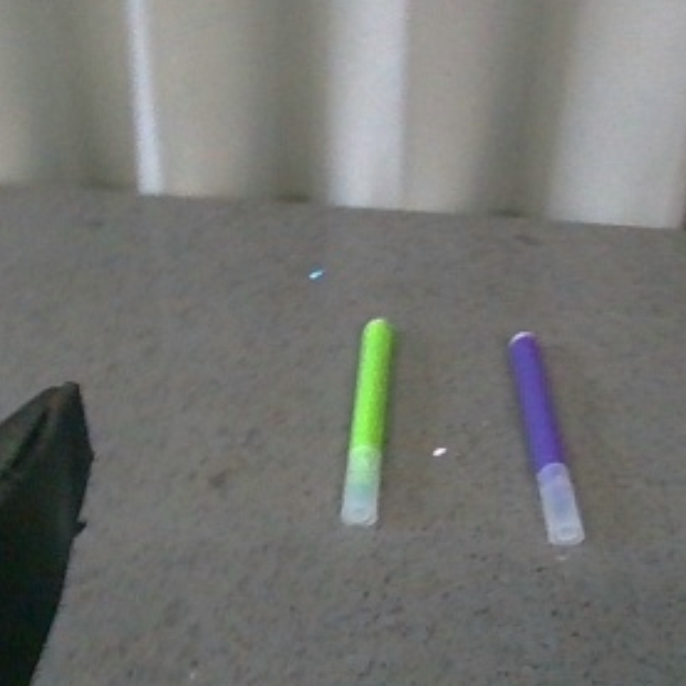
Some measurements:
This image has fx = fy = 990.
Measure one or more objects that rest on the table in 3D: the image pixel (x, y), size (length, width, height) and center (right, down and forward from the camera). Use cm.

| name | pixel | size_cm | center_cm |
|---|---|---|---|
| green marker | [360, 494] | [12.5, 1.6, 1.6] | [1.3, 3.7, 49.6] |

